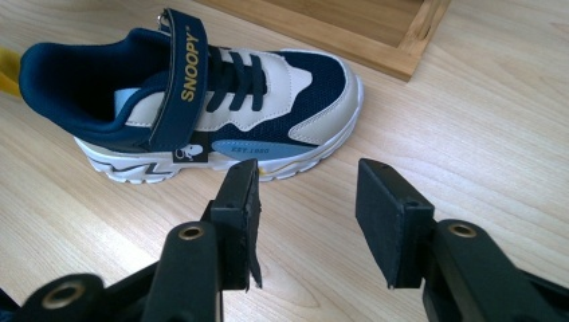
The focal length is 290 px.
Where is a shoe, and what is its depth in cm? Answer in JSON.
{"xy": [168, 103], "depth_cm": 15.7}
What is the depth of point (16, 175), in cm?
26.1
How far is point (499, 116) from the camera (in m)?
0.221
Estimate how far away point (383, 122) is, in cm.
23.1
